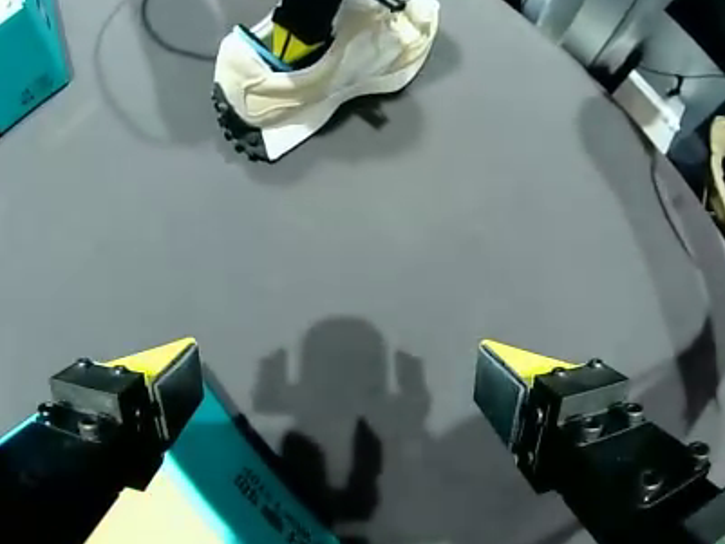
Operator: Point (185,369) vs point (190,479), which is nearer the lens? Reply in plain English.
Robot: That's point (185,369).
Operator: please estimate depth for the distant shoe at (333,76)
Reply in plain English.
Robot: 29.5 cm from the camera.
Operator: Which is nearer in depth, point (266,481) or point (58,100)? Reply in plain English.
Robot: Pretty sure it's point (266,481).
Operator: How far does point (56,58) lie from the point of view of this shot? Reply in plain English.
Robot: The depth is 29.8 cm.
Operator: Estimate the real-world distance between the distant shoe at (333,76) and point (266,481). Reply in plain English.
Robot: Around 32.5 cm, point to point.
